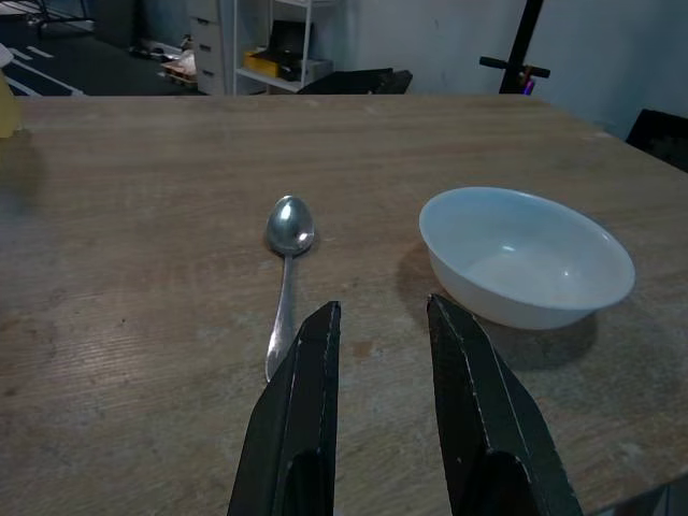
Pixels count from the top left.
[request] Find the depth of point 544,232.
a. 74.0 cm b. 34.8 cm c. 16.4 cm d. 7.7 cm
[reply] b. 34.8 cm
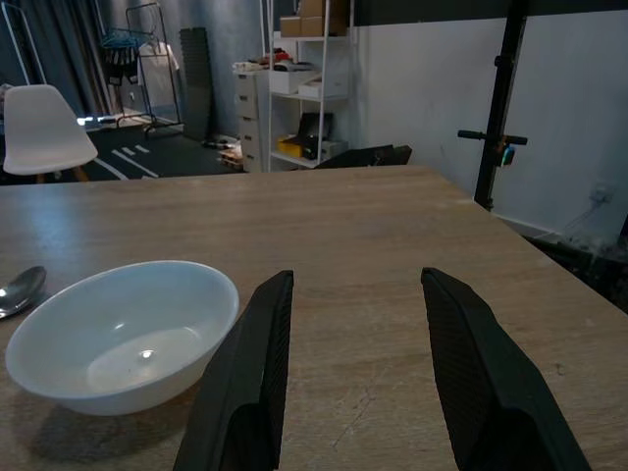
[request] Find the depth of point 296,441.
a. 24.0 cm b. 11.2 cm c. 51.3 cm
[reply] a. 24.0 cm
